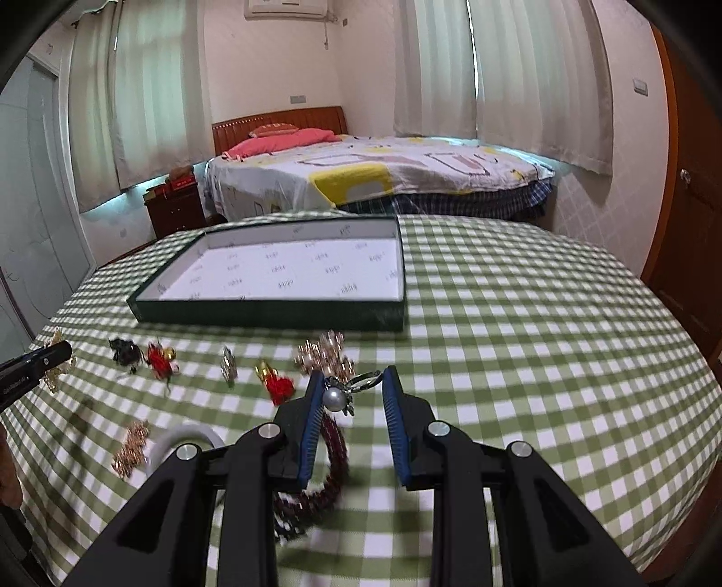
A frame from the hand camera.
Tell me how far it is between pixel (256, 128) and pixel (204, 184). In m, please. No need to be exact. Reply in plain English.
The distance is about 0.7 meters.
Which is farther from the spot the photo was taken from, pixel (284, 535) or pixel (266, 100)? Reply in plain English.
Pixel (266, 100) is the more distant one.
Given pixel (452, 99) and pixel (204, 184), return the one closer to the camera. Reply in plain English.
Pixel (452, 99) is closer.
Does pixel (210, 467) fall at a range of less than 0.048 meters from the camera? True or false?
false
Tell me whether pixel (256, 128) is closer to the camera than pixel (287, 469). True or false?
false
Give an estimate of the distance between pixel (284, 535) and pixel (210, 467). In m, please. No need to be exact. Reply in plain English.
About 0.1 meters.
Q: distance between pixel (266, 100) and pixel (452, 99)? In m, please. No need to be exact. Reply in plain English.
Close to 1.7 meters.
